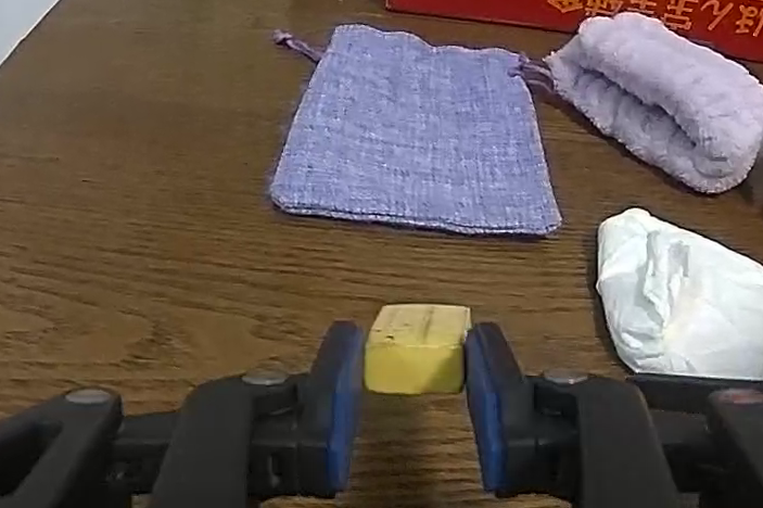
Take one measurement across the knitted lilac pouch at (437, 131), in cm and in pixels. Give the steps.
Real span ≈ 9.5 cm
Opposite edges: (295, 115), (541, 144)
Span in the image = √((541 - 295)² + (144 - 115)²) = 248 px
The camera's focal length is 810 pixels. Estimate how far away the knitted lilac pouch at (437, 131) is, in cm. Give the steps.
Distance from the camera = focal length × real span / span in the image = 810 × 9.5 / 248 = 31.0 cm
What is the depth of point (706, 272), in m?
0.230
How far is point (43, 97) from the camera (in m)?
0.309
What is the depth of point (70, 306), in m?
0.213
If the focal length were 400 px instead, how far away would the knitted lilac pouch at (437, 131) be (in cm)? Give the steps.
Distance from the camera = focal length × real span / span in the image = 400 × 9.5 / 248 = 15.3 cm
